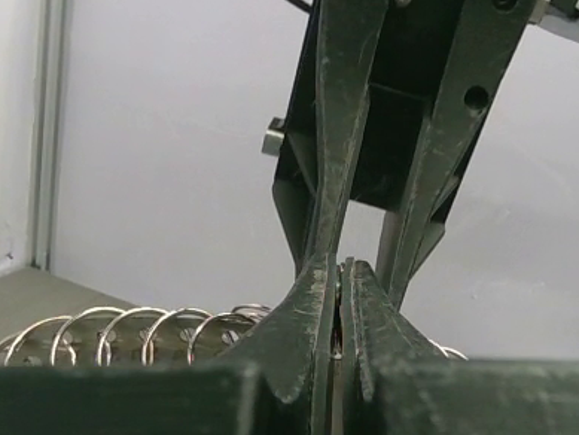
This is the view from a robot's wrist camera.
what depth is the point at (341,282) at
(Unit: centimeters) Its depth is about 12.3 cm.
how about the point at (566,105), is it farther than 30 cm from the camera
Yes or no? yes
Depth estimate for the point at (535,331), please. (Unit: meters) Estimated at 0.713 m.
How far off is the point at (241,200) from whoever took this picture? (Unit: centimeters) Around 82.0 cm.
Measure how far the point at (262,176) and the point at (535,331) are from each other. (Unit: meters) I get 0.408 m.
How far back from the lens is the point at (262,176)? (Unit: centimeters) Around 80.1 cm.
